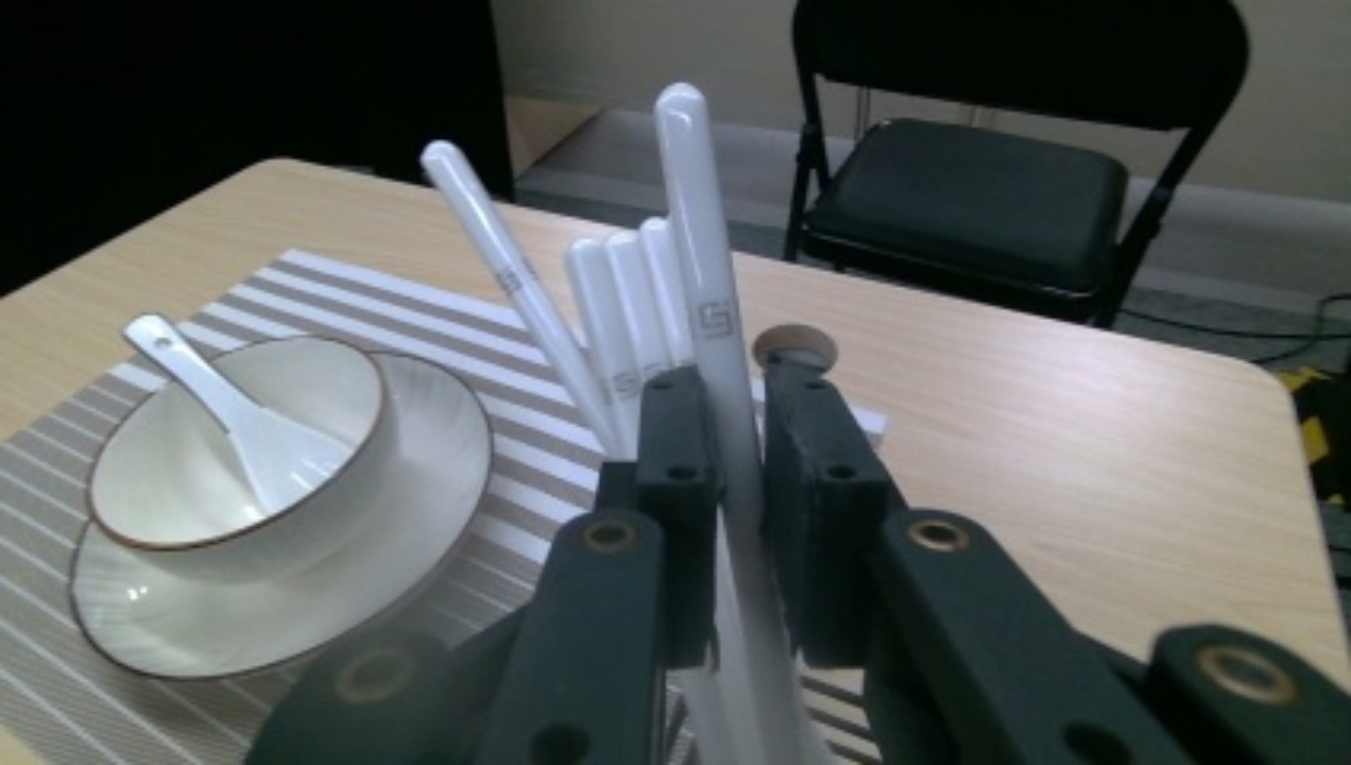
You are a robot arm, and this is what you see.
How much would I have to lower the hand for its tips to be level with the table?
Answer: The tips are 19.0cm up.
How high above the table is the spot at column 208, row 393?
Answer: It's 7.0cm up.
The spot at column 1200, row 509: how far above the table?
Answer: Its height is 0.0cm.
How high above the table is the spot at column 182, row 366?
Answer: Its height is 8.0cm.
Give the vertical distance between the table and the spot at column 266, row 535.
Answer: Its height is 6.9cm.
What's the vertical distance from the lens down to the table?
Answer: It's 27.2cm up.
